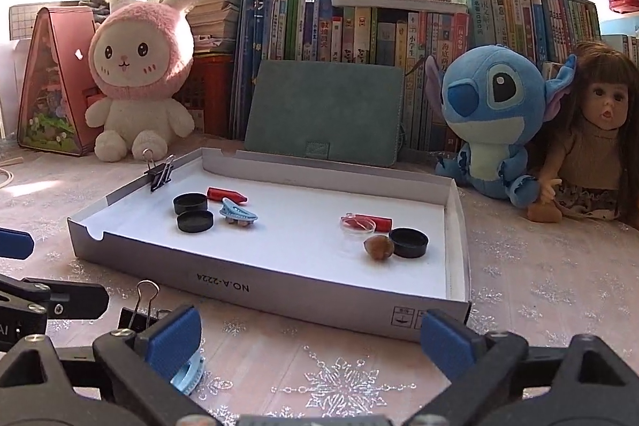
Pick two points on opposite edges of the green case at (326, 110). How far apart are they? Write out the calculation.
Physical span ≈ 21.3 cm
Edges: (252, 102), (400, 118)
Apparent span = √((400 − 252)² + (118 − 102)²) = 149 px
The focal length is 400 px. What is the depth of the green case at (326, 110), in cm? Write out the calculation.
Depth = focal length × physical span / apparent span = 400 × 21.3 / 149 = 57.2 cm
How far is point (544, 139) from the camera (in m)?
0.44
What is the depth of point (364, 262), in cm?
30.8
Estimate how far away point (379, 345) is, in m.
0.23
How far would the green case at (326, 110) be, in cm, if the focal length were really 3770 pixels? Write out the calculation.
Depth = focal length × physical span / apparent span = 3770 × 21.3 / 149 = 538.9 cm
